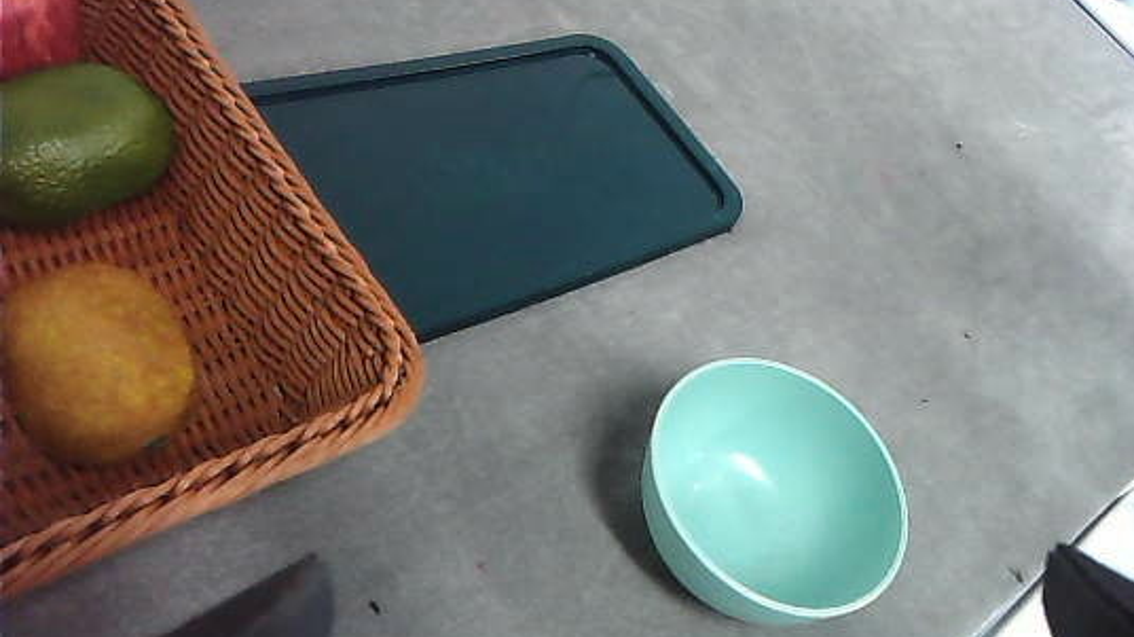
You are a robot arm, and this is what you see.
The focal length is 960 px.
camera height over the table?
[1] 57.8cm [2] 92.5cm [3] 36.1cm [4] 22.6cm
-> [3] 36.1cm
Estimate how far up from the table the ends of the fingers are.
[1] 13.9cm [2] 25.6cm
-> [2] 25.6cm
